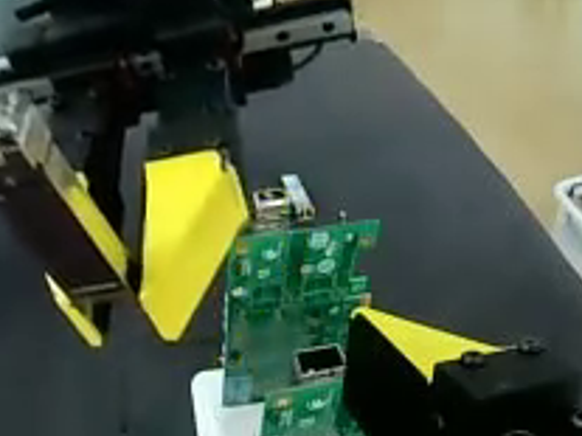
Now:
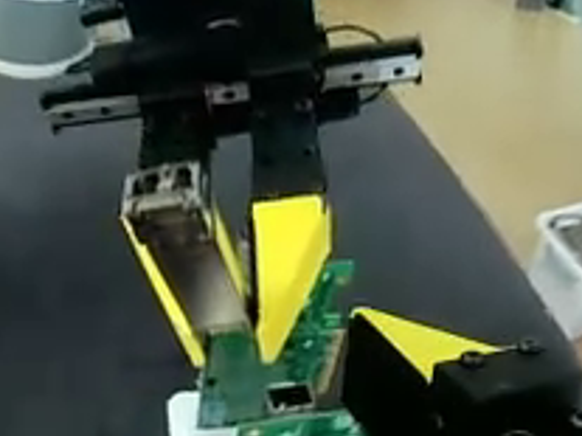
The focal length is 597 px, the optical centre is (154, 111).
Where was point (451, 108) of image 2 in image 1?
[465, 81]
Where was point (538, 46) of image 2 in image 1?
[546, 17]
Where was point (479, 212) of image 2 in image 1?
[499, 178]
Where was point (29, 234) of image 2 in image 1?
hidden
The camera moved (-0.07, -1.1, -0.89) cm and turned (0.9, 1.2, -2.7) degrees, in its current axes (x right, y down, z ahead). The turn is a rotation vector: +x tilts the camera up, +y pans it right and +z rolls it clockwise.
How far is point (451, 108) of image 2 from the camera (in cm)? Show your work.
Same point in image 1: (465, 81)
Lens distortion: too large to triangulate
Depth ≈ 224.8 cm
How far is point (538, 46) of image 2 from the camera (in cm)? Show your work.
Same point in image 1: (546, 17)
Lens distortion: too large to triangulate
Depth ≈ 286.4 cm
